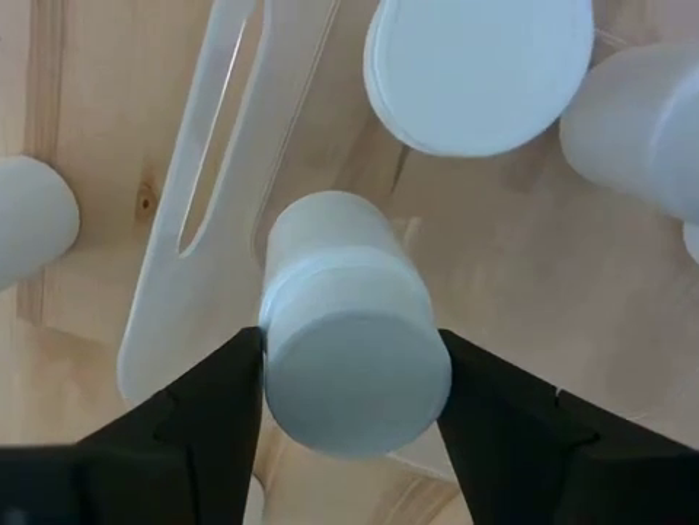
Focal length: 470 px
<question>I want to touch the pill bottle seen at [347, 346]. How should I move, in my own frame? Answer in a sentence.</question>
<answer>I can touch the pill bottle seen at [347, 346] with my fingertips by moving 0.1 inches to the left, 0.5 inches up and 0.7 inches back.</answer>
